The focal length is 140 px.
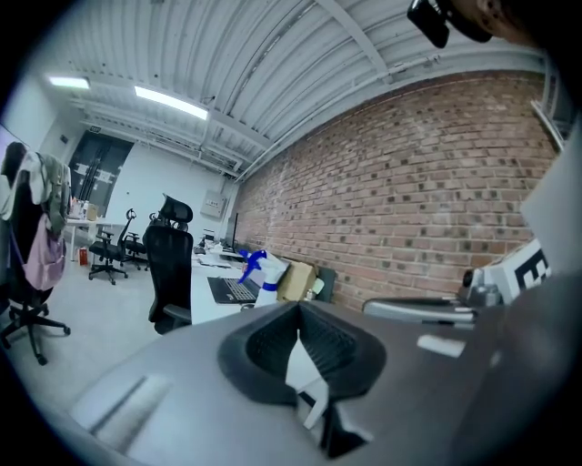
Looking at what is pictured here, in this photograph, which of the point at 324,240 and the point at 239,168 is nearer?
the point at 324,240

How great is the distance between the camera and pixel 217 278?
0.829 meters

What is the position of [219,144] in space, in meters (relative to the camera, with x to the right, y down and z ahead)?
(-1.438, -1.757, 2.255)

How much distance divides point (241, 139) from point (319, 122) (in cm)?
161.6

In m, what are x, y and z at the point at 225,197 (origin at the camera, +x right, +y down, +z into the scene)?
(-1.619, -0.878, 3.108)

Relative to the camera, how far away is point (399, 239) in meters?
0.574

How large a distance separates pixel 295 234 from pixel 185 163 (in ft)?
10.535

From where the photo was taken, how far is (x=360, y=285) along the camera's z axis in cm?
66.2

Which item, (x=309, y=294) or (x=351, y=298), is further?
(x=351, y=298)

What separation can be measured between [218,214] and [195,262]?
2243 millimetres

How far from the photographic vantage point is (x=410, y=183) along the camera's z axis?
574 millimetres

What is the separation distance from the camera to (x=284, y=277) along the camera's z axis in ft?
2.603

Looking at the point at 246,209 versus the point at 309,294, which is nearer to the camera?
the point at 309,294

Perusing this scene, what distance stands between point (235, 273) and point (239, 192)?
2568mm

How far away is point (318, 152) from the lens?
1.232 metres

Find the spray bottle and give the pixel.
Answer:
(270, 276)

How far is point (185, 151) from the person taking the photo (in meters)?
2.299

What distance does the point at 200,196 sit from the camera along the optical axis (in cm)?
275.9
